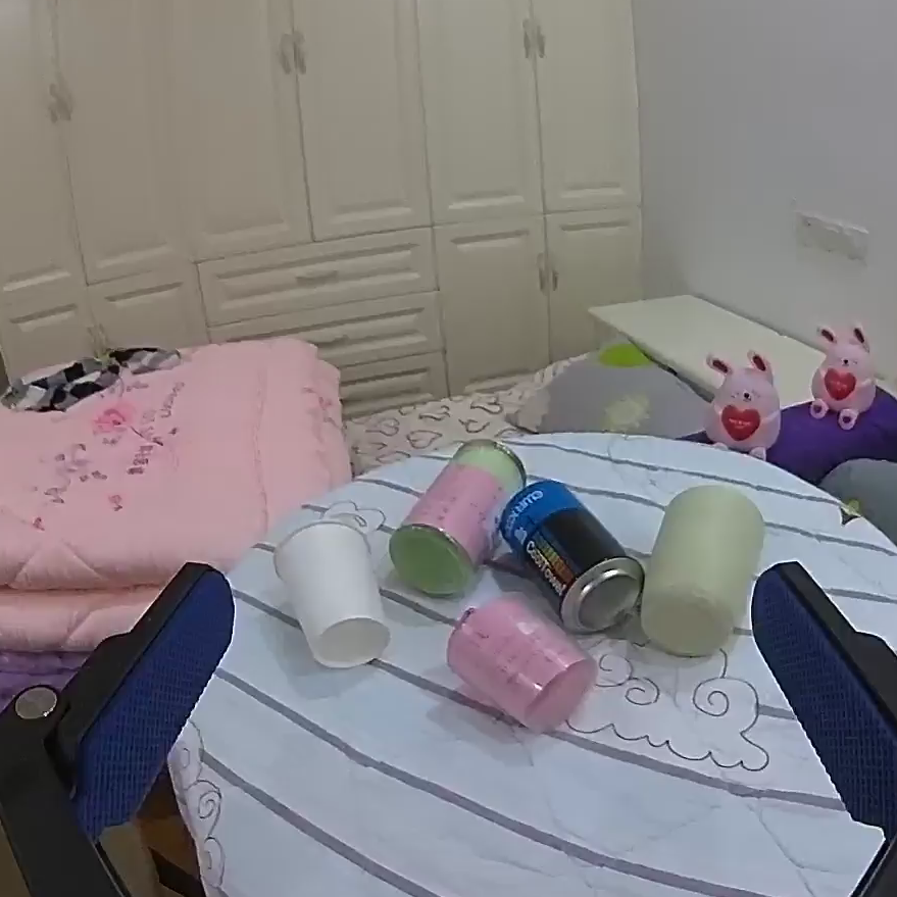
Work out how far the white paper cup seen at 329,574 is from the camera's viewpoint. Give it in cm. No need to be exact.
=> 39 centimeters
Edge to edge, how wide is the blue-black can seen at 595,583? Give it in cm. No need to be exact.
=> 6 centimeters
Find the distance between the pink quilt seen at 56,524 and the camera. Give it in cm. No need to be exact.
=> 79 centimeters
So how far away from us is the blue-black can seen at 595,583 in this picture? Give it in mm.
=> 382 millimeters
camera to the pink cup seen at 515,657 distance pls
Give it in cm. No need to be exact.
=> 32 centimeters
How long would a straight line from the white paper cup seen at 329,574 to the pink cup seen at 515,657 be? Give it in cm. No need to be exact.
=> 14 centimeters
